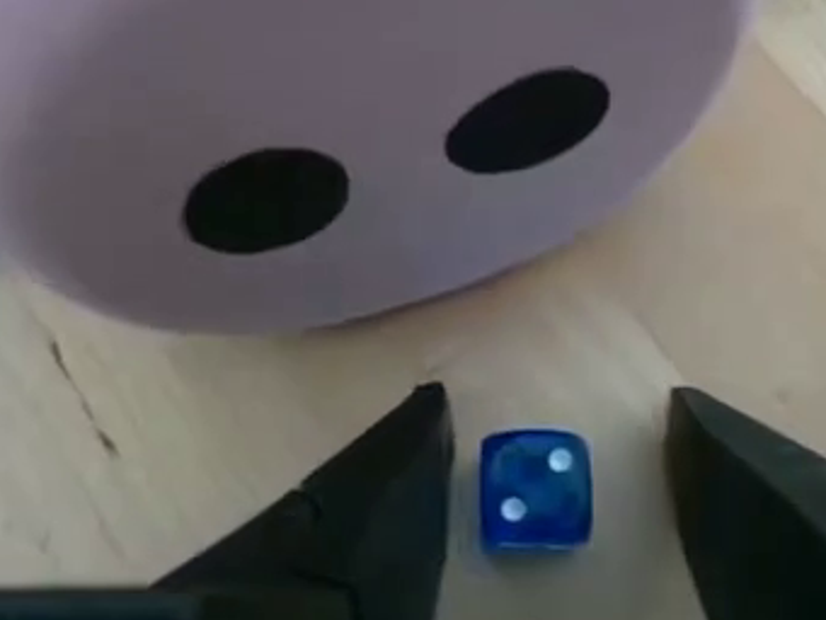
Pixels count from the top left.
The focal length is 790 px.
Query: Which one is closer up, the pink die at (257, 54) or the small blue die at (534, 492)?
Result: the pink die
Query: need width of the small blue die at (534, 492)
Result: 14 millimeters
